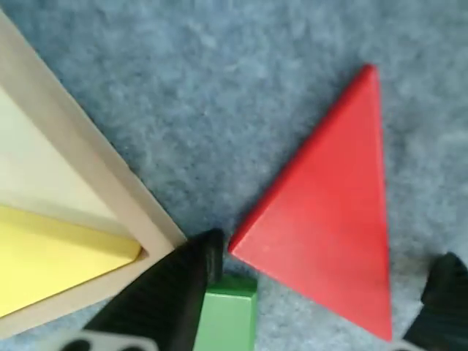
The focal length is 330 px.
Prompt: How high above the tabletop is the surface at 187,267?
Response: 19 mm

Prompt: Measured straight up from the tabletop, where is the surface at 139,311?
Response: 36 mm

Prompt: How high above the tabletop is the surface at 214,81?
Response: 0 mm

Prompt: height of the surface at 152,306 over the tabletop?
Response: 34 mm

